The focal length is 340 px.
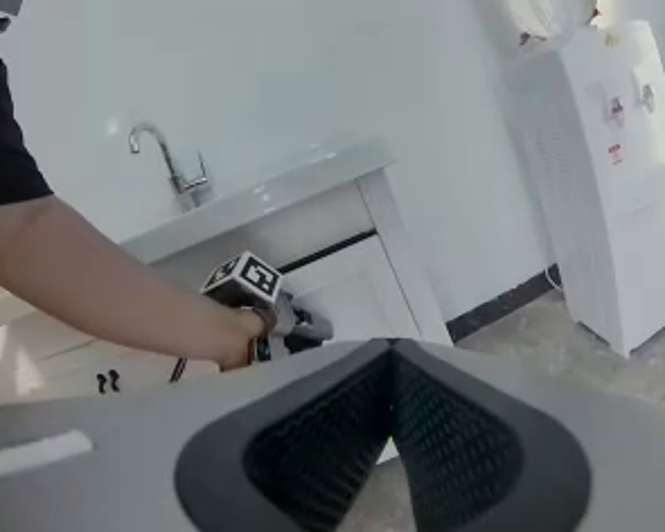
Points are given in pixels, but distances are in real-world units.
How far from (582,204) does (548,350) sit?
50.7cm

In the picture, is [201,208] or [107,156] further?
[107,156]

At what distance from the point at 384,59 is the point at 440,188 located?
43.8 cm

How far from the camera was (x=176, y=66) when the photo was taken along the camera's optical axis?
0.87 metres

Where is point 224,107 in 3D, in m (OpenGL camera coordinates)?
(-0.329, 0.442, -0.912)

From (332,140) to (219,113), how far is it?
1.118 feet

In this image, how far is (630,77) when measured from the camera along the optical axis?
48.7 centimetres

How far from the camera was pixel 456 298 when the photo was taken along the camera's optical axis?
114.0 centimetres

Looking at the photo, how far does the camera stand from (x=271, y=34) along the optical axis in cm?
84.2

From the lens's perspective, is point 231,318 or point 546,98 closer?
point 231,318

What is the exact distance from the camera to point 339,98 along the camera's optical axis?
90.8 cm

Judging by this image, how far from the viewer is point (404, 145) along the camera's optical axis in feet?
3.14

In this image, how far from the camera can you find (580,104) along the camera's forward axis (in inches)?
20.52

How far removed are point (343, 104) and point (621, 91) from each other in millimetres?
736

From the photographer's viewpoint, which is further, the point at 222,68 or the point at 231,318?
the point at 222,68

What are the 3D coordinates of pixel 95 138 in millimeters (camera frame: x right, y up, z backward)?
(-749, 347, -933)

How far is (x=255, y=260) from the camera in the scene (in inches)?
19.11

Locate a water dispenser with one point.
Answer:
(600, 165)
